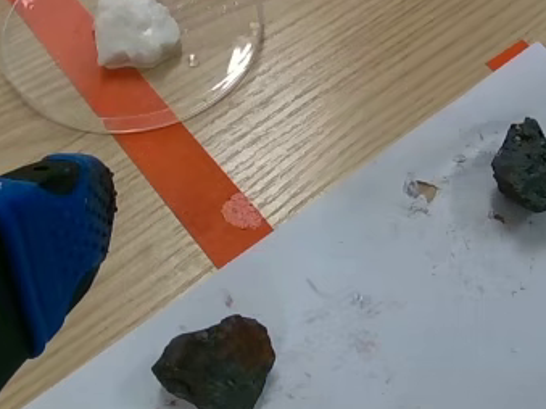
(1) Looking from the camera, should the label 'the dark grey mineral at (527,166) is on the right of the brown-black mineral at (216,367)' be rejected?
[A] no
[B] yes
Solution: [A]
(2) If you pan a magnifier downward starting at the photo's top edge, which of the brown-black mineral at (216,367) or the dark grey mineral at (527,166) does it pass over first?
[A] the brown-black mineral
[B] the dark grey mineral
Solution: [B]
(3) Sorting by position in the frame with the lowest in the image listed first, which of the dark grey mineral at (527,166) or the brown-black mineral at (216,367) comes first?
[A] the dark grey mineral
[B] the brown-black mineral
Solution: [B]
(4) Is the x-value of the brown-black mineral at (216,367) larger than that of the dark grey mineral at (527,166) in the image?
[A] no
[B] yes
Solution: [A]
